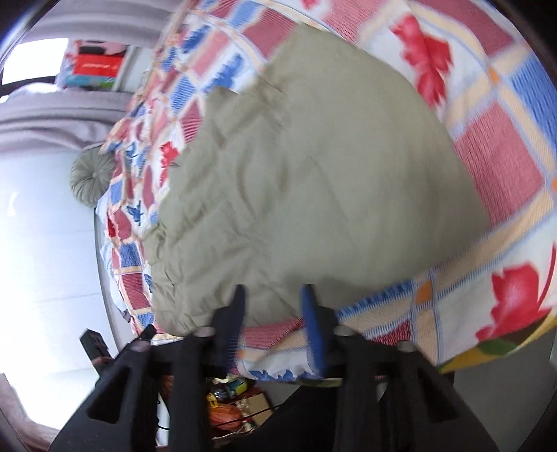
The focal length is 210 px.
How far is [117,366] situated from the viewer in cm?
5.3

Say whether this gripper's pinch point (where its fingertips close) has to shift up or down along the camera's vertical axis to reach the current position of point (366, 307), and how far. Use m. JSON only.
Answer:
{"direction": "down", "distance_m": 0.022}

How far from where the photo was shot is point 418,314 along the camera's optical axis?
0.420 ft

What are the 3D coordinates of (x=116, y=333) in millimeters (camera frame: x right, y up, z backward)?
(-808, -499, -803)

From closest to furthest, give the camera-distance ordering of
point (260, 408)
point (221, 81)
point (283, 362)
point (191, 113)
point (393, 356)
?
1. point (393, 356)
2. point (283, 362)
3. point (221, 81)
4. point (191, 113)
5. point (260, 408)

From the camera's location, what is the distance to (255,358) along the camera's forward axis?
23.8 cm

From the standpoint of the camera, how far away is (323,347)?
0.073m

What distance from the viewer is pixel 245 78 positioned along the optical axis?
1.016 ft

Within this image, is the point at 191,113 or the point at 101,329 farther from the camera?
the point at 101,329

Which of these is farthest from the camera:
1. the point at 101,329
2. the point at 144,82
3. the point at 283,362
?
the point at 101,329

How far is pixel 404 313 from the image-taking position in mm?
136

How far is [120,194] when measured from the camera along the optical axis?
707 mm

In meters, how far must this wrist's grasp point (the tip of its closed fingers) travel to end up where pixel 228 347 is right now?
0.058

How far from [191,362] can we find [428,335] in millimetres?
159

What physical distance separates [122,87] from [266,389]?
2050 millimetres

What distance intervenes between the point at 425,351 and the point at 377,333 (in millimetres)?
46

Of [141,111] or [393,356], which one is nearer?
[393,356]

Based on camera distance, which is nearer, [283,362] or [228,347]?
[228,347]

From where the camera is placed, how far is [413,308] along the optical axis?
0.434ft

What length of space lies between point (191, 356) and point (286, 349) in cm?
16.8

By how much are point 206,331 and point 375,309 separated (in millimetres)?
133

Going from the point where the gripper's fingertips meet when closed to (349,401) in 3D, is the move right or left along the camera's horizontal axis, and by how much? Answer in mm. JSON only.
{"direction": "right", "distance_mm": 21}

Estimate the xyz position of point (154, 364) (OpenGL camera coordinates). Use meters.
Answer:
(-0.047, -0.050, -0.064)

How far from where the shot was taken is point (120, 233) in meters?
0.716

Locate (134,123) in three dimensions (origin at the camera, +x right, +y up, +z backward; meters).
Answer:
(-0.593, 0.490, -0.686)

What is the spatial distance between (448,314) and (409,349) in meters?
0.090

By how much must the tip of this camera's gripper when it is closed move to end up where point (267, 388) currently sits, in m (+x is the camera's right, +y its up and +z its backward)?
(-0.031, -0.898, -0.953)
